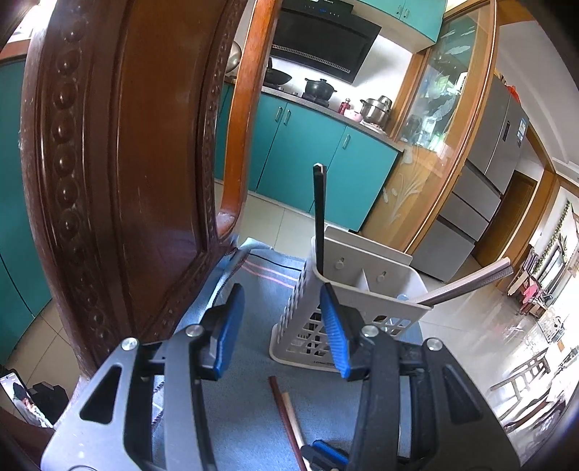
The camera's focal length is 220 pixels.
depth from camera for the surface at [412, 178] 44.8 in
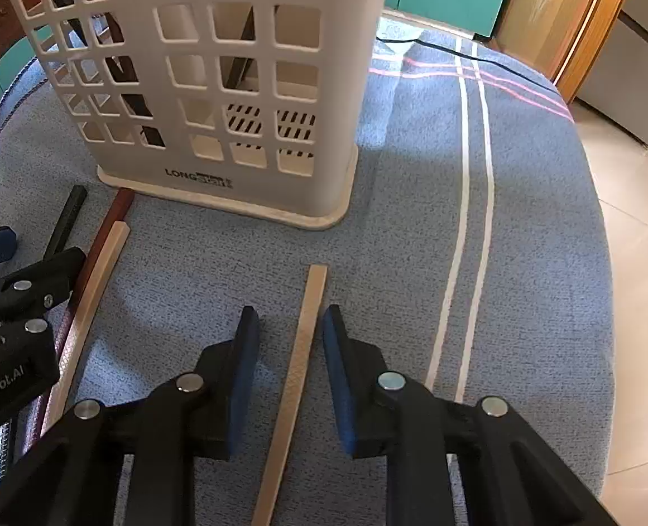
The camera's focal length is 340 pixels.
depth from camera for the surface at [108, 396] 4.0 in
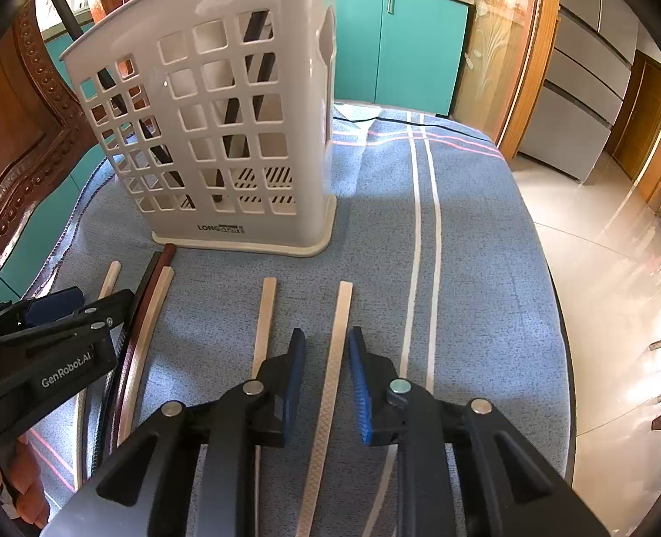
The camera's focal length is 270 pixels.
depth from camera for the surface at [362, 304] 5.3 in
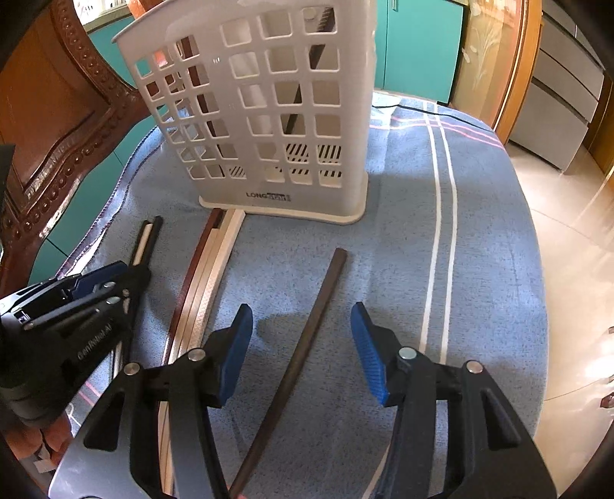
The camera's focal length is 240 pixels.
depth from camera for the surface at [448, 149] 6.8 in
